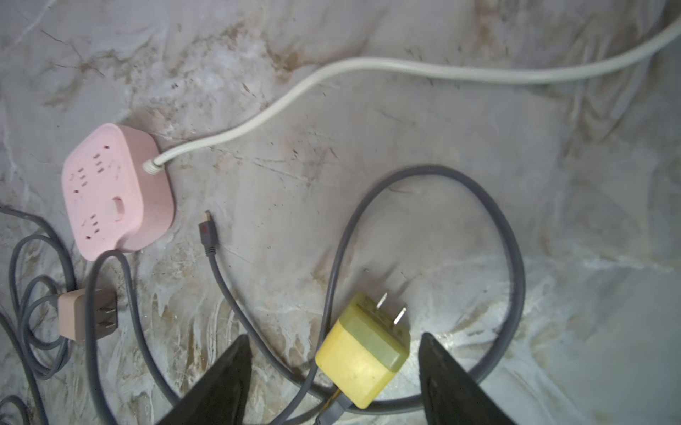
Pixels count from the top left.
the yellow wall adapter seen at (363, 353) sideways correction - Right by 1.5 centimeters.
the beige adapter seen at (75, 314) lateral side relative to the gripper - Left.
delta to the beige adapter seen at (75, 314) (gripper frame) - Left by 24.2 centimeters / down by 9.0 centimeters / forward by 9.3 centimeters.
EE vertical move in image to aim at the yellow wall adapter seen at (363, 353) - Down.
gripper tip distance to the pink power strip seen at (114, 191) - 21.8 centimeters.
